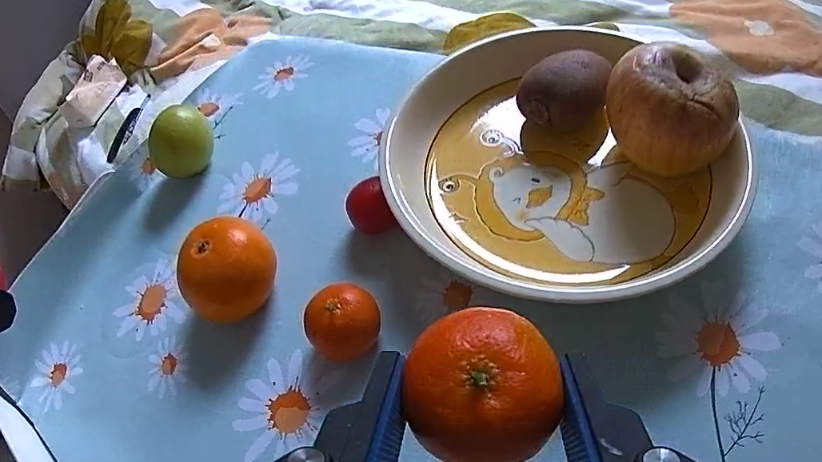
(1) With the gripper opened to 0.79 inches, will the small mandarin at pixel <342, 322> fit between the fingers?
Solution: No.
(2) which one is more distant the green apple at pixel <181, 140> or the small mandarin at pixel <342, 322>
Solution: green apple
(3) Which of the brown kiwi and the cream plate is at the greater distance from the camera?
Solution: brown kiwi
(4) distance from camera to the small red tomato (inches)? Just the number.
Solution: 10.0
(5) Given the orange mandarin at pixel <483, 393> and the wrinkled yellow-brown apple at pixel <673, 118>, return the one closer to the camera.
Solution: orange mandarin
